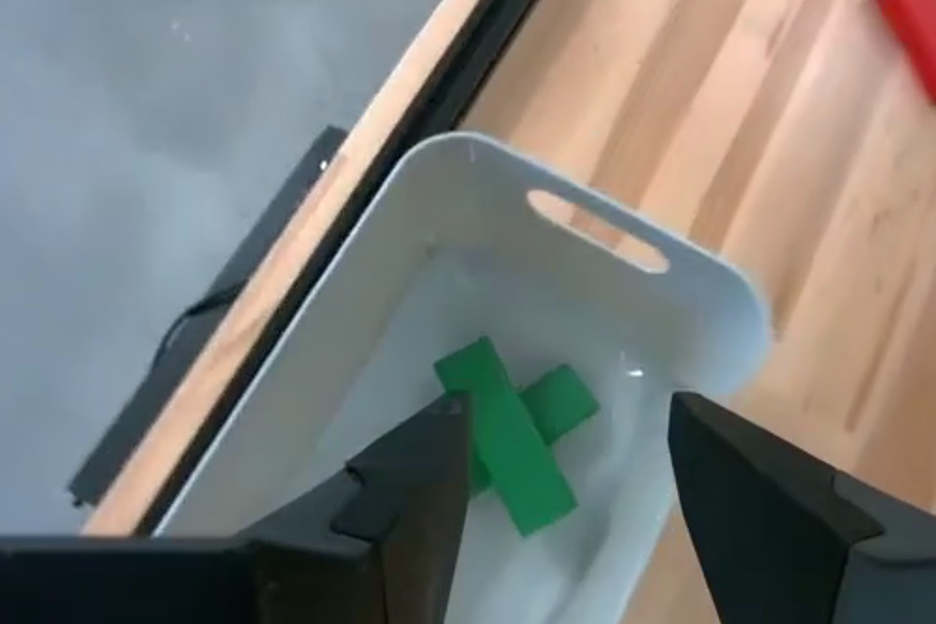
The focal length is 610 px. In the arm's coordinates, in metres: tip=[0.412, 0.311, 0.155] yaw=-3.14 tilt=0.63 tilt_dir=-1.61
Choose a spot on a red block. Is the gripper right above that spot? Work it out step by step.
Red block: pixel (910, 2)
Where the gripper would land: (543, 461)
Offset right in the picture ≈ 0.195 m
Offset up in the picture ≈ 0.236 m
Picture right, in the arm's axes = (cos(yaw), sin(yaw)) = (cos(-3.14), sin(-3.14)) = (-1.000, -0.002)
Picture up, in the arm's axes = (-sin(yaw), cos(yaw)) = (0.002, -1.000)
Move = offset right × picture right + offset up × picture up = 0.195 × (-1.000, -0.002) + 0.236 × (0.002, -1.000) = (-0.195, -0.236) m
Target = tip + move = (0.412, 0.311) + (-0.195, -0.236) = (0.217, 0.075) m
Length of the move = √((-0.195)² + (-0.236)²) = 0.306 m
Lined up (within 0.02 m)? 0.306 ≥ 0.02, so no
